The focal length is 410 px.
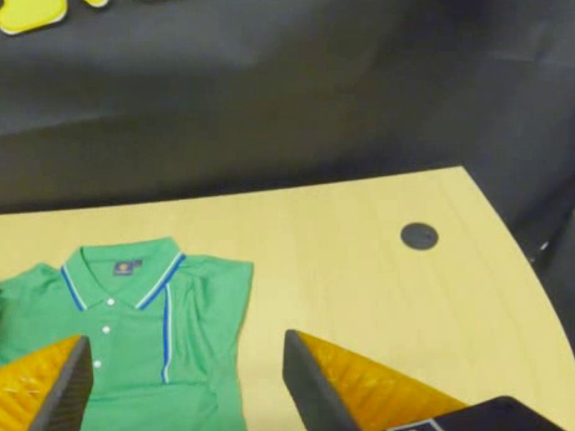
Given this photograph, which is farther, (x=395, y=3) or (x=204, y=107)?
(x=204, y=107)

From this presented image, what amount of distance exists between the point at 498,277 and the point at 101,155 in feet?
2.009

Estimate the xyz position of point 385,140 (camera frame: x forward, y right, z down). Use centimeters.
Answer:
(61.6, 16.1, -12.9)

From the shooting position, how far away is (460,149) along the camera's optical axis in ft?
2.092

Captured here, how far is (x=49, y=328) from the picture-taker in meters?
0.426

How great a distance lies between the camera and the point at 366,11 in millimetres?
454

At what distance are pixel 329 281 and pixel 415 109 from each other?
1.041 ft

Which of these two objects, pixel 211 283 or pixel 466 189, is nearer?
pixel 211 283

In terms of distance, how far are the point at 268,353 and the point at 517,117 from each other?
57.2cm

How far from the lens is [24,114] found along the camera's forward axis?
1.592 feet

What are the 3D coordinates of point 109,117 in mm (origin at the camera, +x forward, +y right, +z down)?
(513, -250, -160)

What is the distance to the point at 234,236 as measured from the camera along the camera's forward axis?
568mm

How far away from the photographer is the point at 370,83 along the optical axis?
536mm

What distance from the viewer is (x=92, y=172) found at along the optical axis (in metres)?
0.586

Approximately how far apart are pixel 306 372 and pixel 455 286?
40.4 cm

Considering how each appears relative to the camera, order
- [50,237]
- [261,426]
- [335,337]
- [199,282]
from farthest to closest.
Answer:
1. [50,237]
2. [199,282]
3. [335,337]
4. [261,426]

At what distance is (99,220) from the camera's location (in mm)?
604

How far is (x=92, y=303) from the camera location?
46.5 centimetres

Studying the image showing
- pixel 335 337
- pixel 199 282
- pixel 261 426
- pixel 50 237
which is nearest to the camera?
pixel 261 426

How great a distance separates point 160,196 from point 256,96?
10.16 inches

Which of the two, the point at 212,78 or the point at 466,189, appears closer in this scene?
the point at 212,78

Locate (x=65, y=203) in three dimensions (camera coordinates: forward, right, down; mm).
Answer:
(629, -392, -20)

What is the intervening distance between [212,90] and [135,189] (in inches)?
9.56
